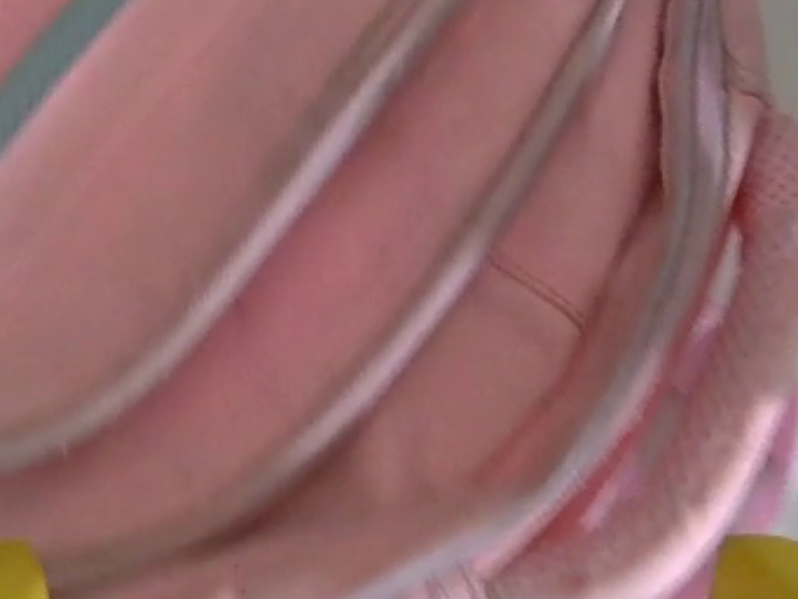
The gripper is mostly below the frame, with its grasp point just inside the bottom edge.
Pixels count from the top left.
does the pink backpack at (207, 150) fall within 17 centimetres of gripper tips Yes
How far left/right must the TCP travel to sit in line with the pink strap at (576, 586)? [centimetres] Right 4 centimetres
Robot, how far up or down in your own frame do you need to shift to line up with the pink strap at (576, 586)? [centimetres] Down 7 centimetres
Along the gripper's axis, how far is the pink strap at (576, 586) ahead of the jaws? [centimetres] 6 centimetres
